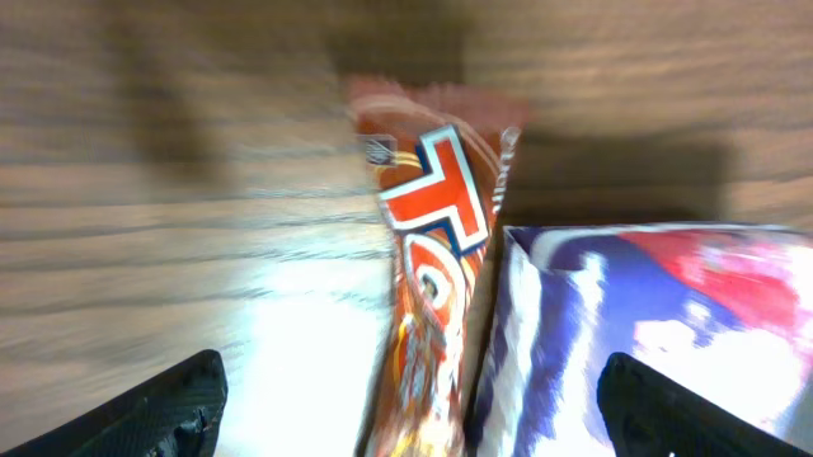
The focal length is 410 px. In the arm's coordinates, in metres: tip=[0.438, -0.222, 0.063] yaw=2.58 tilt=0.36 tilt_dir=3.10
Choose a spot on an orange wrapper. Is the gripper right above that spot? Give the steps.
Orange wrapper: pixel (455, 154)
Going straight down, the gripper lands at: (352, 272)
Error right in the image: about 0.026 m
Error up in the image: about 0.046 m
Image right, in the arm's axes = (cos(yaw), sin(yaw)) = (cos(2.58), sin(2.58)) = (-0.846, 0.533)
Image up, in the arm's axes = (-sin(yaw), cos(yaw)) = (-0.533, -0.846)
Move = error right * image right + error up * image up = 0.026 * (-0.846, 0.533) + 0.046 * (-0.533, -0.846) = (-0.047, -0.025) m
Target = tip + move = (0.438, -0.222) + (-0.047, -0.025) = (0.391, -0.247) m
Length of the move = sqrt((-0.047)^2 + (-0.025)^2) = 0.053 m
Lined up (within 0.02 m)? 0.053 >= 0.02, so no
